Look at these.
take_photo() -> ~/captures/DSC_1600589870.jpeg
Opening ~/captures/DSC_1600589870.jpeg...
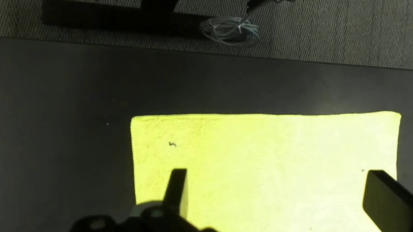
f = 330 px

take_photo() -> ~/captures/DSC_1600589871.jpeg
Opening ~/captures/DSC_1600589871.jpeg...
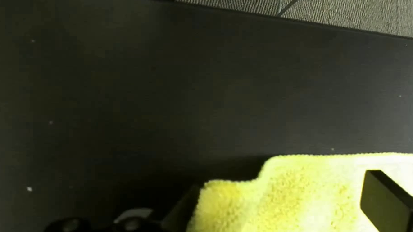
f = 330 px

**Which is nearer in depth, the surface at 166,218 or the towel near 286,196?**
surface at 166,218

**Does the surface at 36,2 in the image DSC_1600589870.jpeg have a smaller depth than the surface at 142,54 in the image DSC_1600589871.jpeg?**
Nope.

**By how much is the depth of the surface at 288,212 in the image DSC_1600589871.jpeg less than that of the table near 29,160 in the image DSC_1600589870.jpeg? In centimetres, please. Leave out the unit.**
20.0

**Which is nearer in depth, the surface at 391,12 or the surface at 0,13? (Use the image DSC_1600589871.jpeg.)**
surface at 0,13

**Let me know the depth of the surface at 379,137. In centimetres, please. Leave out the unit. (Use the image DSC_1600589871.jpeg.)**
18.2

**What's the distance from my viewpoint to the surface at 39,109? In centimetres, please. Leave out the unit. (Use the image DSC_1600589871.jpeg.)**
13.7

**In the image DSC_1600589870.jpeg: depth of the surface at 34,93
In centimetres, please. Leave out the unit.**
35.9

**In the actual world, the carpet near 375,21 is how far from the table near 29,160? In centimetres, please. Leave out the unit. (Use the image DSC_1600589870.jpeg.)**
126.3

